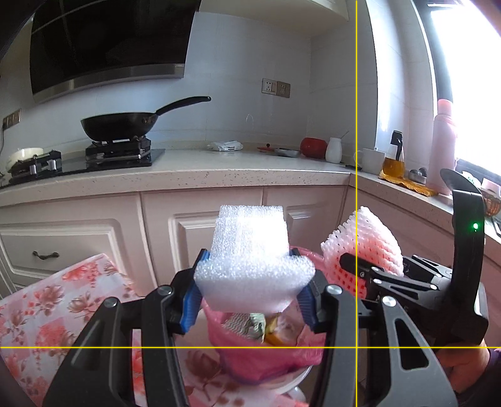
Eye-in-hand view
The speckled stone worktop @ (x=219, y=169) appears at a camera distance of 39.3 centimetres.
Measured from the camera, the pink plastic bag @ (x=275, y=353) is 15.9 centimetres away.
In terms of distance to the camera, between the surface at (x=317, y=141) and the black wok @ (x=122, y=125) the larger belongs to the surface at (x=317, y=141).
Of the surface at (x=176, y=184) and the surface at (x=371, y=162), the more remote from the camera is the surface at (x=371, y=162).
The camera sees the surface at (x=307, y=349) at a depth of 16.1 centimetres.
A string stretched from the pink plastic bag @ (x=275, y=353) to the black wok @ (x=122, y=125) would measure 65.2 centimetres.
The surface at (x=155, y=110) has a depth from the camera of 76.5 centimetres.
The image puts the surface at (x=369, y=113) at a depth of 64.0 centimetres.
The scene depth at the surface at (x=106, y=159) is 46.1 centimetres.
